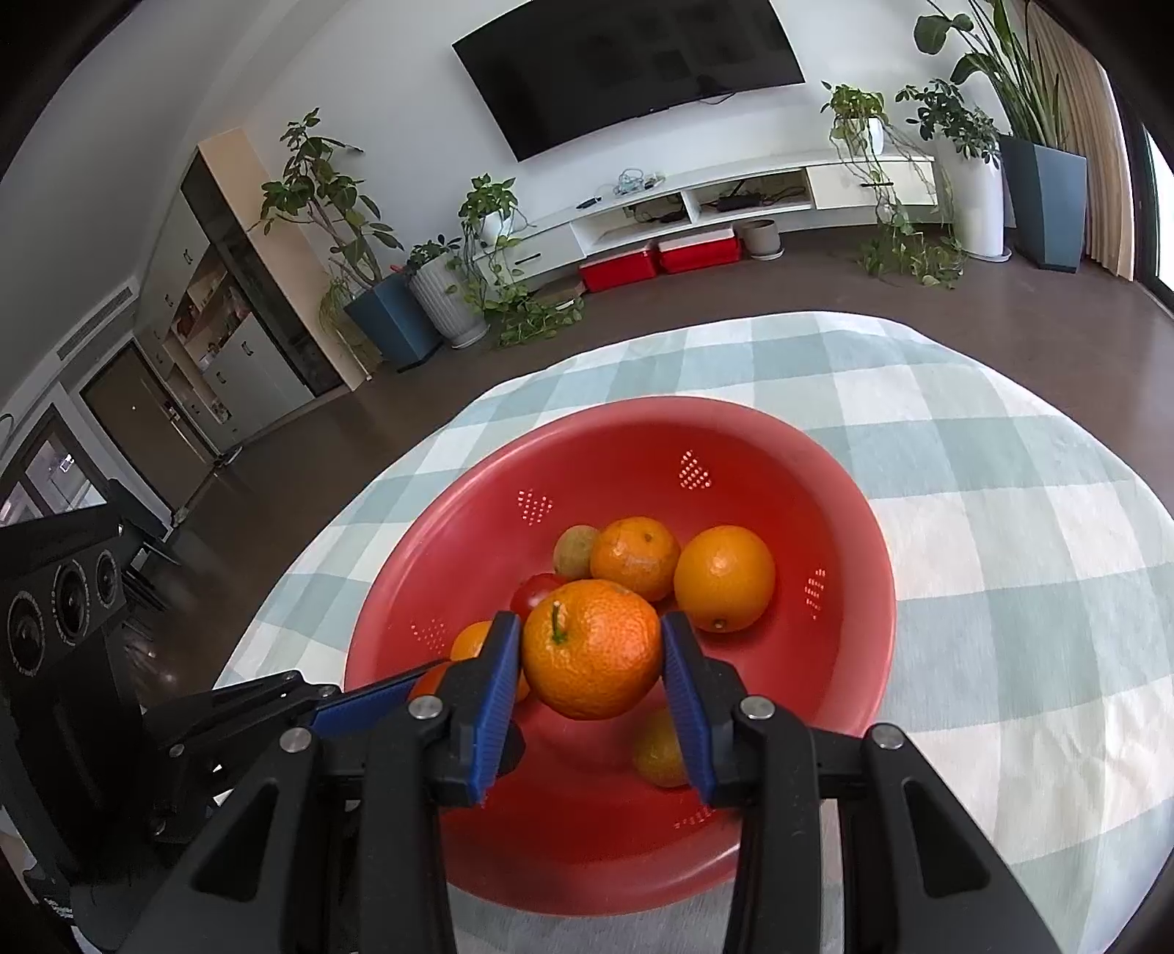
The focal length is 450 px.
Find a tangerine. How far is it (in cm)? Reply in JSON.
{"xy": [593, 646], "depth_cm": 10.8}
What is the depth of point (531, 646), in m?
0.11
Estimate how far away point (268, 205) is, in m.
1.51
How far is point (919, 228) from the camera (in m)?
1.25
